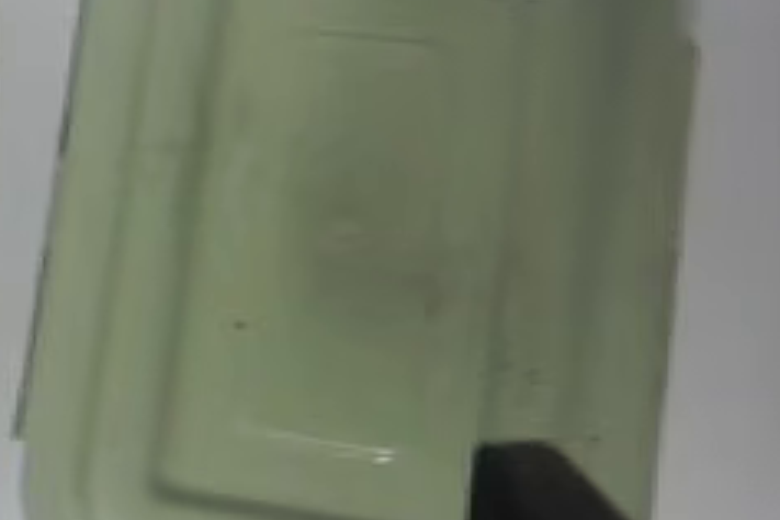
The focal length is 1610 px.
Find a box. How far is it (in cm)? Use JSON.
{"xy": [357, 255], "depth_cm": 26.8}
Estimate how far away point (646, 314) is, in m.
0.263
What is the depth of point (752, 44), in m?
0.323
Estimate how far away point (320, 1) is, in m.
0.276
